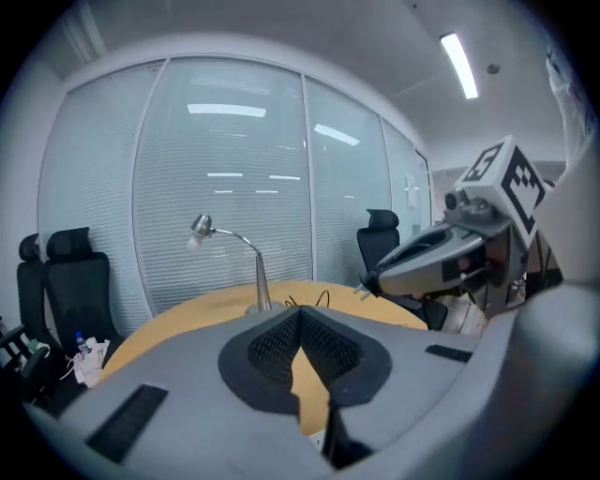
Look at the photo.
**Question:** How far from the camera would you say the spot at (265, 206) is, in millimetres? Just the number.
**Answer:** 808

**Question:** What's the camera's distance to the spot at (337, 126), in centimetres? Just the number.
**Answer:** 99.6

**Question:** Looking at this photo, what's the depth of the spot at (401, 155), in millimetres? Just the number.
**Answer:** 1543

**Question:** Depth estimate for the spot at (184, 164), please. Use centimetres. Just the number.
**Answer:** 57.9

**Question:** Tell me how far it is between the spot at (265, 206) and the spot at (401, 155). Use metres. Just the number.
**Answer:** 2.022

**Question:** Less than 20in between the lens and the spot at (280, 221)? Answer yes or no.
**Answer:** no

